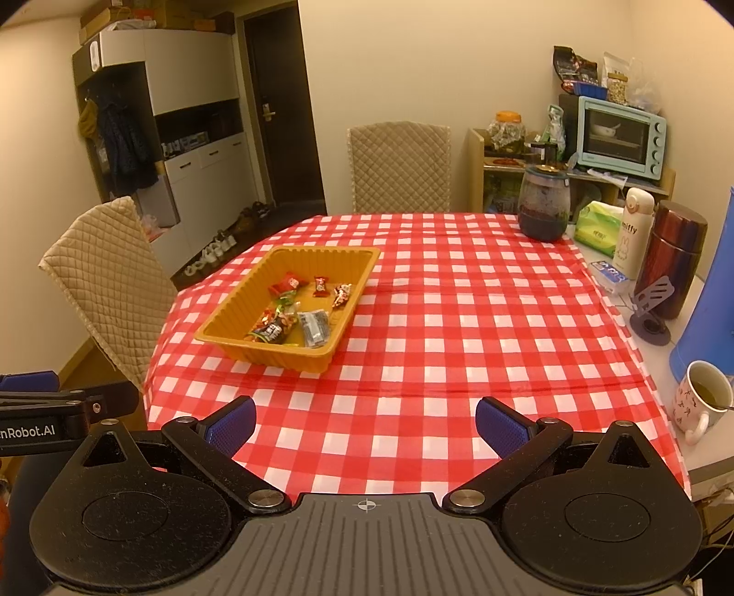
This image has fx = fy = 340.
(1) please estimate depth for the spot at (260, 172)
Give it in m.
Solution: 3.157 m
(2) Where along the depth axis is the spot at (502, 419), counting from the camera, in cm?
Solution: 10.8 cm
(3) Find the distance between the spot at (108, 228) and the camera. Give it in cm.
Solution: 84.1 cm
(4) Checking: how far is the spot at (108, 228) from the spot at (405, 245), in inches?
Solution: 36.6 in
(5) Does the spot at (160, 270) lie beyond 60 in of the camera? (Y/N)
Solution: N
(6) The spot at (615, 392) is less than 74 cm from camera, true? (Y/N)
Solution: Y
